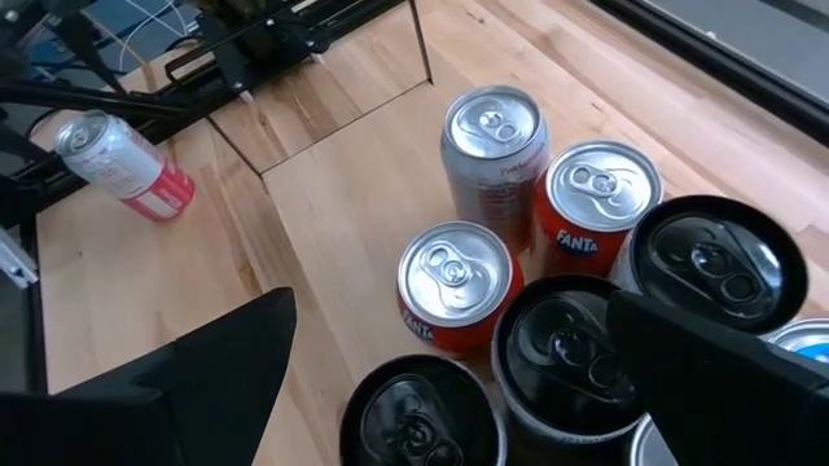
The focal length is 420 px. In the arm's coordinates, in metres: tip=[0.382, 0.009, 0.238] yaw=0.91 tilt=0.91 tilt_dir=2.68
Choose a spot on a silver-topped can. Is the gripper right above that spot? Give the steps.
Silver-topped can: pixel (492, 130)
Where the gripper would land: (484, 349)
Error right in the image ≈ 0.010 m
Error up in the image ≈ 0.132 m
Image right, in the arm's axes = (cos(yaw), sin(yaw)) = (cos(0.91), sin(0.91)) = (0.614, 0.790)
Image up, in the arm's axes = (-sin(yaw), cos(yaw)) = (-0.790, 0.614)
Move = error right × image right + error up × image up = 0.010 × (0.614, 0.790) + 0.132 × (-0.790, 0.614) = (-0.098, 0.089) m
Goal = tip + move = (0.382, 0.009) + (-0.098, 0.089) = (0.284, 0.098) m
Length of the move = √((-0.098)² + 0.089²) = 0.132 m
Lined up (within 0.02 m)? 0.132 ≥ 0.02, so no
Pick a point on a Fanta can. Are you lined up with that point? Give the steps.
Fanta can: pixel (599, 194)
Where the gripper would land: (484, 349)
Error right in the image ≈ 0.058 m
Error up in the image ≈ 0.080 m
Image right, in the arm's axes = (cos(yaw), sin(yaw)) = (cos(0.91), sin(0.91)) = (0.614, 0.790)
Image up, in the arm's axes = (-sin(yaw), cos(yaw)) = (-0.790, 0.614)
Move = error right × image right + error up × image up = 0.058 × (0.614, 0.790) + 0.080 × (-0.790, 0.614) = (-0.028, 0.095) m
Goal = tip + move = (0.382, 0.009) + (-0.028, 0.095) = (0.354, 0.104) m
Length of the move = √((-0.028)² + 0.095²) = 0.099 m
Lined up (within 0.02 m)? 0.099 ≥ 0.02, so no
